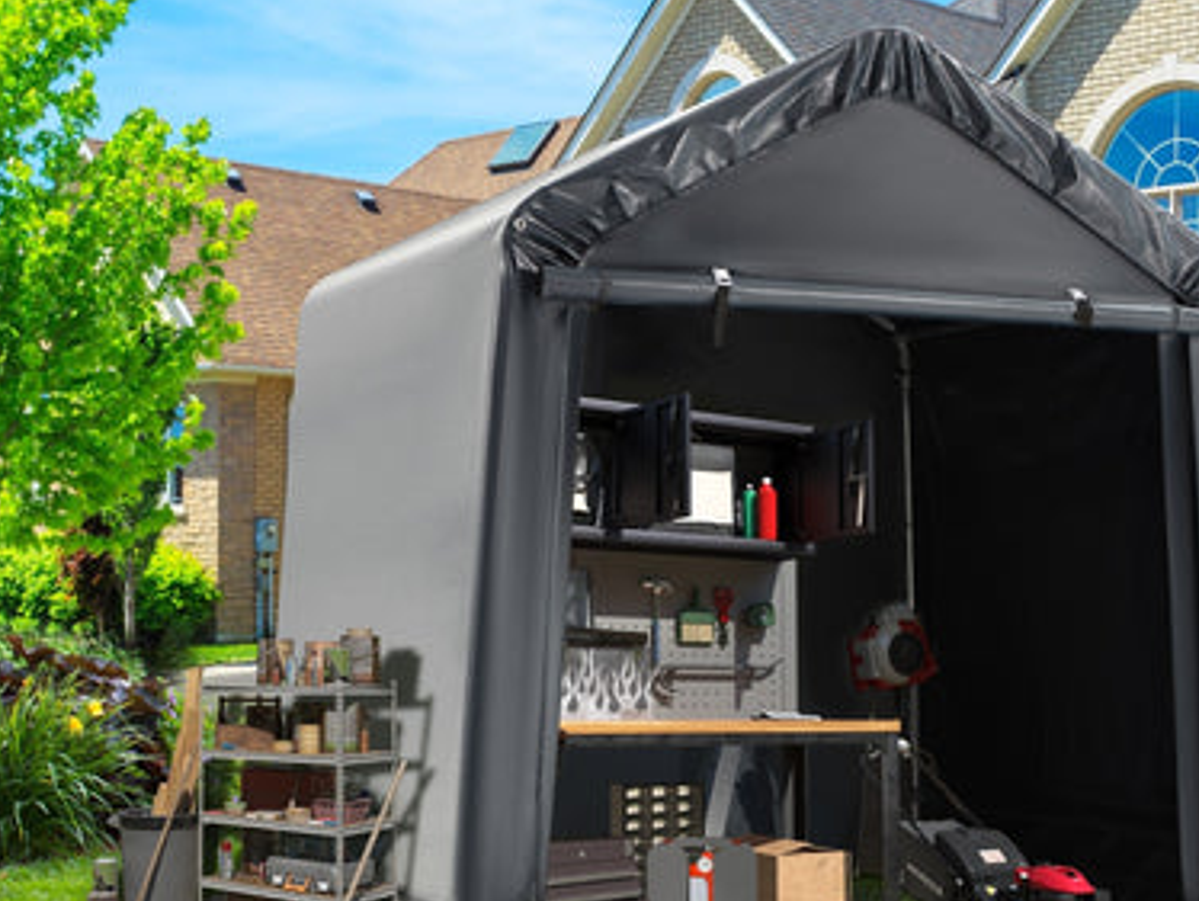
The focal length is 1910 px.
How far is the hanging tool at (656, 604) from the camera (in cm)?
783.2
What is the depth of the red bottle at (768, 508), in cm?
785.2
